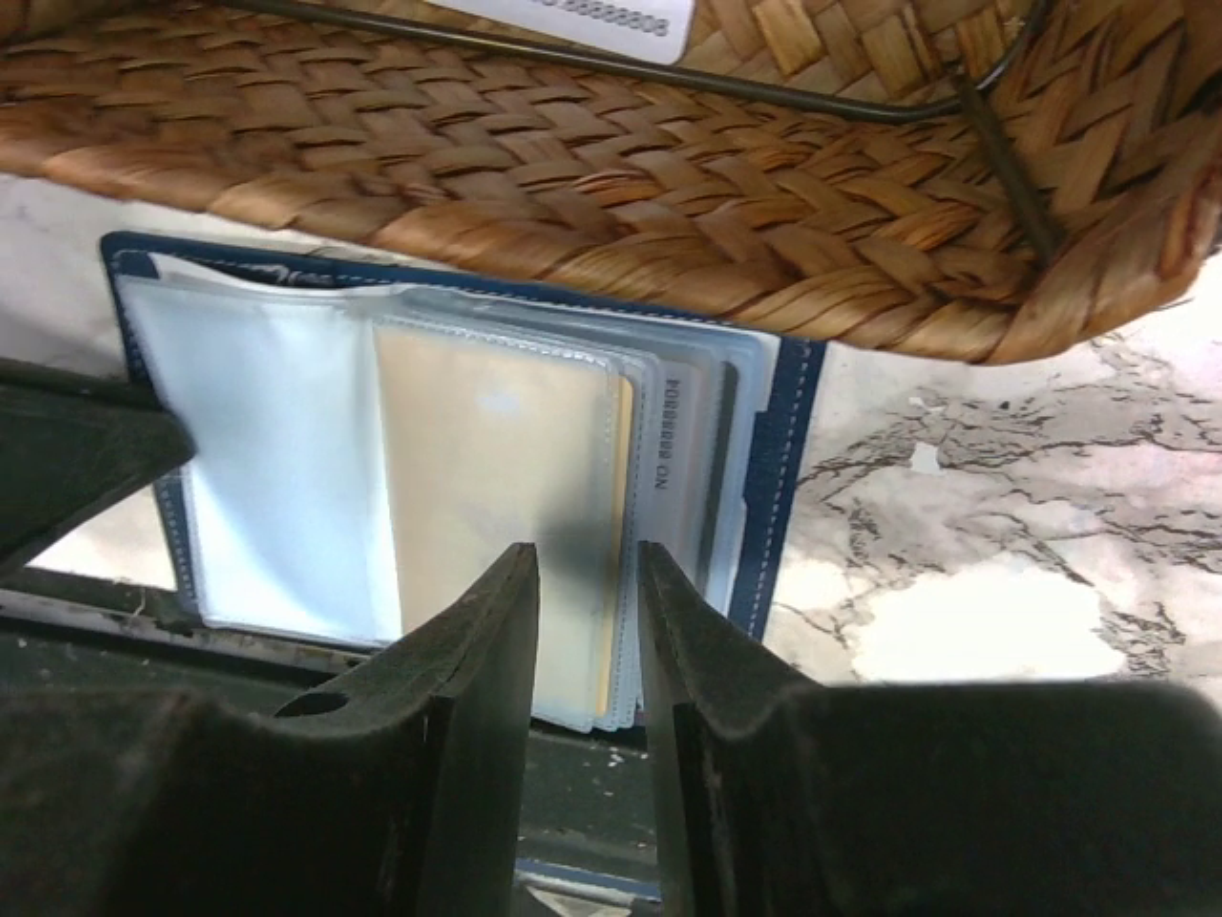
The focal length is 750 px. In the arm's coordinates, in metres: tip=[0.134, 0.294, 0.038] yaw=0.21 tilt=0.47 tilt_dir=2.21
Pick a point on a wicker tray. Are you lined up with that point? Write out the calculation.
Wicker tray: pixel (757, 214)
Spot straight below the gripper: (602, 522)
Gap right in the image ≈ 0.030 m
Gap up in the image ≈ 0.070 m
Image right, in the arm's axes = (cos(yaw), sin(yaw)) = (cos(0.21), sin(0.21)) = (0.978, 0.208)
Image up, in the arm's axes = (-sin(yaw), cos(yaw)) = (-0.208, 0.978)
Move = gap right × image right + gap up × image up = 0.030 × (0.978, 0.208) + 0.070 × (-0.208, 0.978) = (0.015, 0.075) m
Target = tip + move = (0.134, 0.294) + (0.015, 0.075) = (0.149, 0.369) m
Distance to move = √(0.015² + 0.075²) = 0.076 m
Lined up (within 0.02 m)? 0.076 ≥ 0.02, so no
